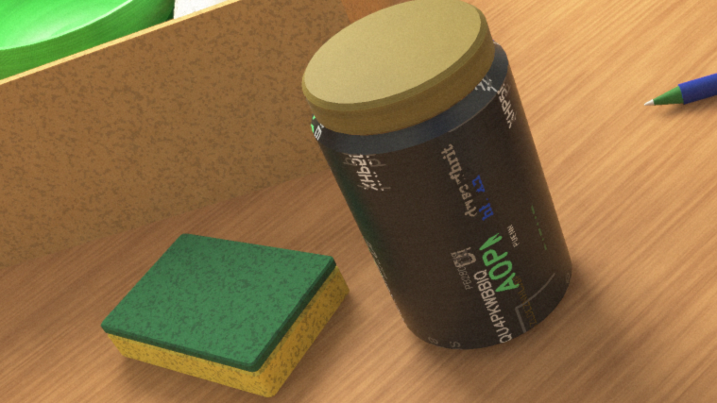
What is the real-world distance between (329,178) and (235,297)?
125mm

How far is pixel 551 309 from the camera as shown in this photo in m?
0.41

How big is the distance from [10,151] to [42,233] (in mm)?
64

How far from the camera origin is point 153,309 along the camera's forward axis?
1.604 feet

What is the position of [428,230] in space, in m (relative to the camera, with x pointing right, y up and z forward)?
(0.028, -0.012, 0.374)

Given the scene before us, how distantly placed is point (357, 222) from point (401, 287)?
0.03 m

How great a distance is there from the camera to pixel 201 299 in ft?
1.58

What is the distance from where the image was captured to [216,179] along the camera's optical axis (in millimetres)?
585

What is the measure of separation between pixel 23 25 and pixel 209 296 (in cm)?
37.0

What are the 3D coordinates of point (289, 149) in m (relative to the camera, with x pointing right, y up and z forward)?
(-0.041, 0.031, 0.572)

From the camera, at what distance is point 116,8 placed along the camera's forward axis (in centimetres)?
61.5

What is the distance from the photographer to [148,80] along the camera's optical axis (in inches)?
21.41

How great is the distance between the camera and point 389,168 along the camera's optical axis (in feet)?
1.17

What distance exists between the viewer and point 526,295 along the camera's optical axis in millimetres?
401

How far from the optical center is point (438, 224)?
371 mm

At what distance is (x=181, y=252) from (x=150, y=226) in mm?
91

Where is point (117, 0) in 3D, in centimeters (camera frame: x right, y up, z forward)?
(-19.0, 15.9, 75.2)
